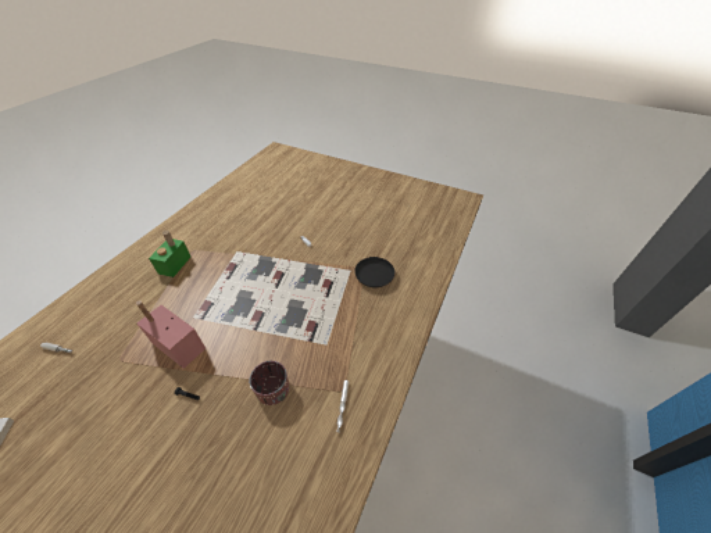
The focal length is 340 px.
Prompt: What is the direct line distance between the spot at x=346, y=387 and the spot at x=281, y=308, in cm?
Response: 23.4 centimeters

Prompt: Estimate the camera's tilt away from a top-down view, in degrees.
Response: 44°

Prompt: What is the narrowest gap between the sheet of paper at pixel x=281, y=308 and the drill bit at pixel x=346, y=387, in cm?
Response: 8.6 centimeters

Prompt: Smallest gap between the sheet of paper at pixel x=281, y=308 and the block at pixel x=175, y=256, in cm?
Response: 10.3 centimeters

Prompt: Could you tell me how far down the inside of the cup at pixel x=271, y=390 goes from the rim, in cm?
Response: 4.3 centimeters

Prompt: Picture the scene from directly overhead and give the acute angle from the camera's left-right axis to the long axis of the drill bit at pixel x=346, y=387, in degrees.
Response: 82°

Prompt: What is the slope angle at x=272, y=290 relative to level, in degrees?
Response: 0°

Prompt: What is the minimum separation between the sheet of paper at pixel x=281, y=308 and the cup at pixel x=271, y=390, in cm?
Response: 7.9 centimeters

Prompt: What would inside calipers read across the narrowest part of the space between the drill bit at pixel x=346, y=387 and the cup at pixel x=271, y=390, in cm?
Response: 9.6 centimeters

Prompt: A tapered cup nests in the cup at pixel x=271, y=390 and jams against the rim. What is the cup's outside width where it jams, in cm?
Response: 6.0 centimeters

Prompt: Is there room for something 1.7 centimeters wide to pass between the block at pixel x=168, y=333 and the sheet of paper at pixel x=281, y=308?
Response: Yes

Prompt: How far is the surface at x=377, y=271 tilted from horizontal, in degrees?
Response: 1°

